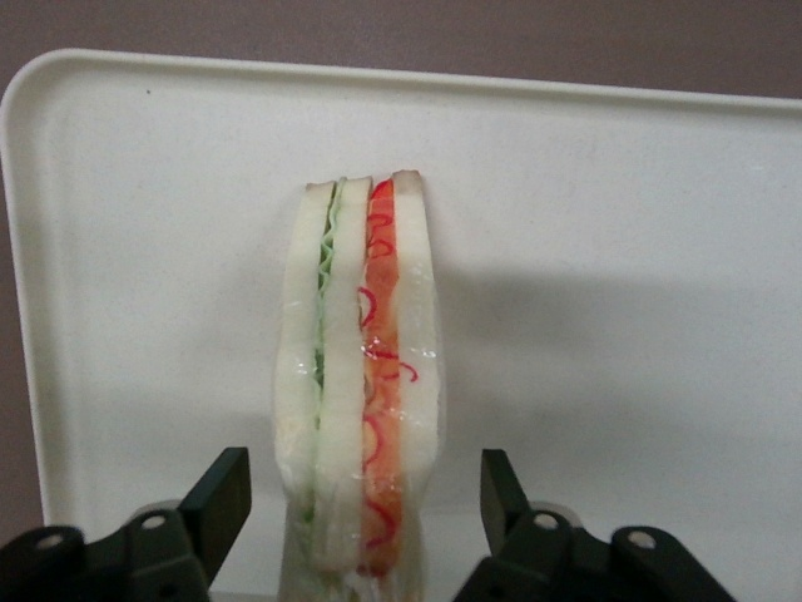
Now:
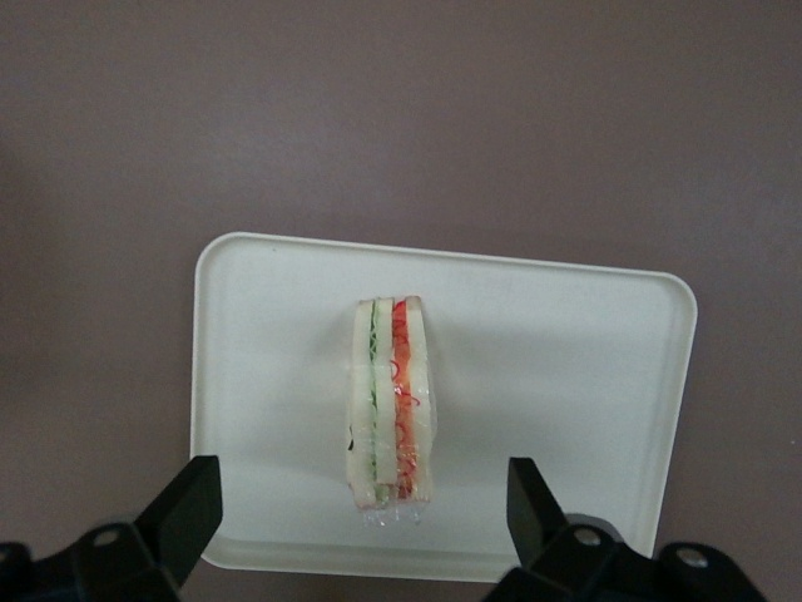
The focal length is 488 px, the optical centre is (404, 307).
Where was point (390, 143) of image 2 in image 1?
out of view
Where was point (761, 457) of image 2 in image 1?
out of view
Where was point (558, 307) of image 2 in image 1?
[685, 191]
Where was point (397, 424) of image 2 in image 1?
[367, 420]
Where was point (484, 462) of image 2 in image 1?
[539, 470]
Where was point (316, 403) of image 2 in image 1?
[246, 370]
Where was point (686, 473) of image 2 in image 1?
out of view
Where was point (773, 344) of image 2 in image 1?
out of view
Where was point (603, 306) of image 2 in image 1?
[775, 187]
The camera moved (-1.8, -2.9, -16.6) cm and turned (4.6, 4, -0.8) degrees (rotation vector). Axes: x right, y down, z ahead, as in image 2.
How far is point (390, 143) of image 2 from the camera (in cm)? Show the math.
In image 1: out of view, so can't triangulate
Depth by eye ≈ 34.7 cm
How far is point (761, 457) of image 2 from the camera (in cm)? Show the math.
In image 1: out of view, so can't triangulate
Depth by eye ≈ 39.7 cm
